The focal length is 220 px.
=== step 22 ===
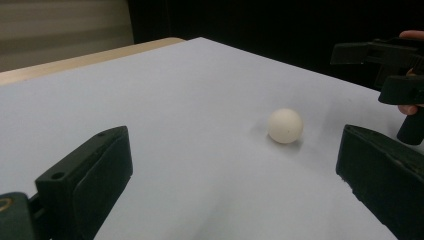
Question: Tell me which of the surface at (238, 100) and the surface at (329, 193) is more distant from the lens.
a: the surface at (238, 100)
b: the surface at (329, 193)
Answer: a

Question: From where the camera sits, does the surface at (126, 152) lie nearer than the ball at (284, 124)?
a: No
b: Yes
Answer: b

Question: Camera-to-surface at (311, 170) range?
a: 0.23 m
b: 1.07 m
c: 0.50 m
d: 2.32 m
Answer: a

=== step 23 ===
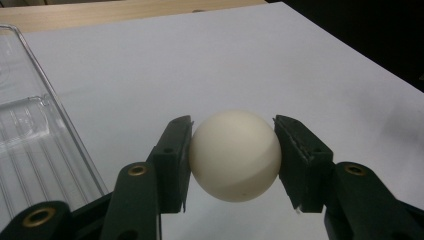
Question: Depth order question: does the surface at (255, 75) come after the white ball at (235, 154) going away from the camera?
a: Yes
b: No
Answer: a

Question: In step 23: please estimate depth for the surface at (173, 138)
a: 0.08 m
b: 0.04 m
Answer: a

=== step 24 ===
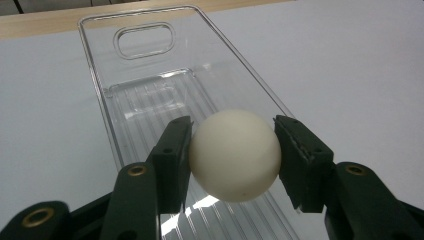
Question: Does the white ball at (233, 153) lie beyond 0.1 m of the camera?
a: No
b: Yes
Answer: a

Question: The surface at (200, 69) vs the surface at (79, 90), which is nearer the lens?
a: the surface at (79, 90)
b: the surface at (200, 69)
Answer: a

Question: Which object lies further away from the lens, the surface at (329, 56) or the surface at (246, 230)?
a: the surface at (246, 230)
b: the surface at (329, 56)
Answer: b

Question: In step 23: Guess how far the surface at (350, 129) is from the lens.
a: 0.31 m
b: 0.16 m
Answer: a

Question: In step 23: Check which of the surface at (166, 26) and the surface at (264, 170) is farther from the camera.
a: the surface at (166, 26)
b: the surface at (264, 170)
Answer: a

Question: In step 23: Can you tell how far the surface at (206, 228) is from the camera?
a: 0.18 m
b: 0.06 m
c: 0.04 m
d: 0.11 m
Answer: a

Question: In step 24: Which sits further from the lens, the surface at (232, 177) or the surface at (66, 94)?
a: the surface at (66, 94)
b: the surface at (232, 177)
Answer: a

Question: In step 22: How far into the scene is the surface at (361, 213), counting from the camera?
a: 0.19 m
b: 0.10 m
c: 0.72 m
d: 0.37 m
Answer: a

